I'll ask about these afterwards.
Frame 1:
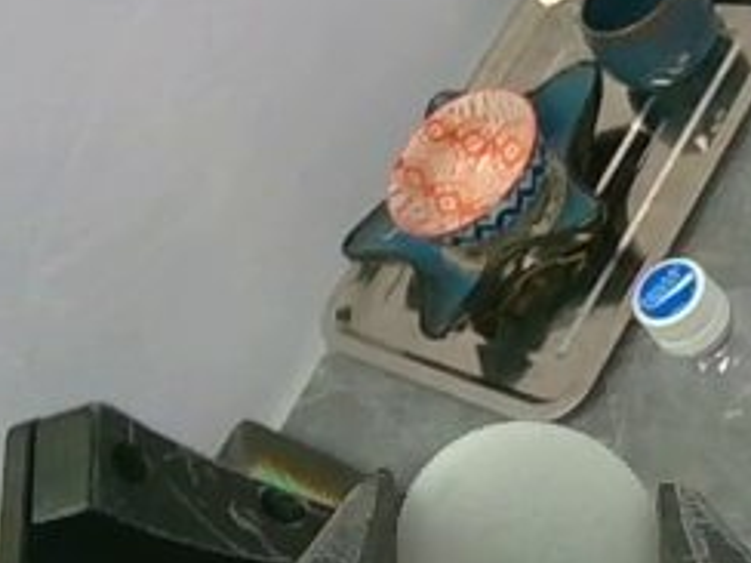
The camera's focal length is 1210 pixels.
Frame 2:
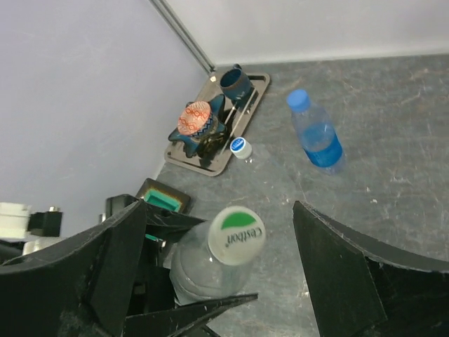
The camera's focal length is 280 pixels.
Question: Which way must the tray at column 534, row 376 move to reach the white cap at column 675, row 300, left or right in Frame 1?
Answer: right

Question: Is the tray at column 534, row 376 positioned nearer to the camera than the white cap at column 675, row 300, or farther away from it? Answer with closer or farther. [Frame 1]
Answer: farther

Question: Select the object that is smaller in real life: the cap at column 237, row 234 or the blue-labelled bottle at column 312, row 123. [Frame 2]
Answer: cap

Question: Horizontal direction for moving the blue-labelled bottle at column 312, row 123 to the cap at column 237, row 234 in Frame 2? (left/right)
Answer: left

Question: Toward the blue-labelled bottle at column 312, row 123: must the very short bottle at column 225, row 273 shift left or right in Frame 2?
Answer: right

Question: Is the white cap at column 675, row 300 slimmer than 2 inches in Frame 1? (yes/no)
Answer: yes

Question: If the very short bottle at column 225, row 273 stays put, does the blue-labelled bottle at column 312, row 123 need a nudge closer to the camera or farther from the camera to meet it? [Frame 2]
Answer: closer

